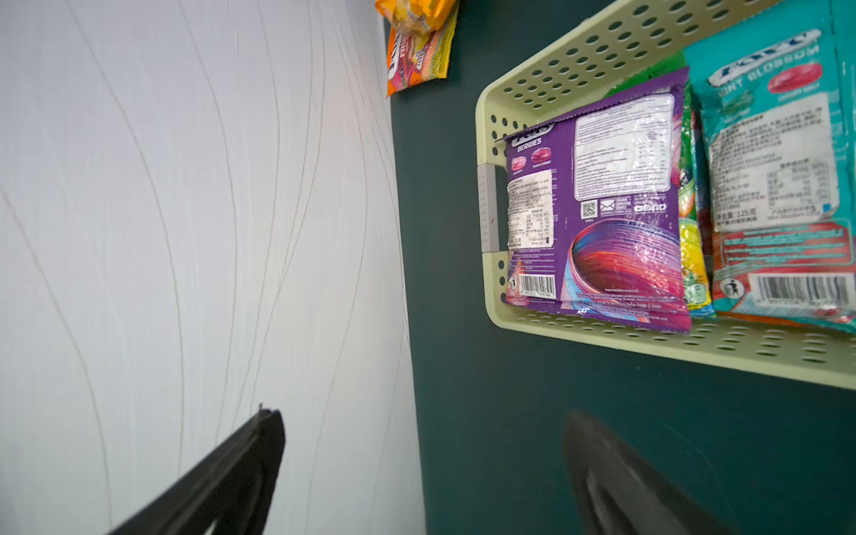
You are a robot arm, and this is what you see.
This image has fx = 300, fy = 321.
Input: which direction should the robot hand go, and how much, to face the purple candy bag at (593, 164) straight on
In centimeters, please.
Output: That's 12.5 cm to the right and 4.7 cm up.
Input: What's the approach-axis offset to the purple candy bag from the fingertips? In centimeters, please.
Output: Looks like 16.3 cm.
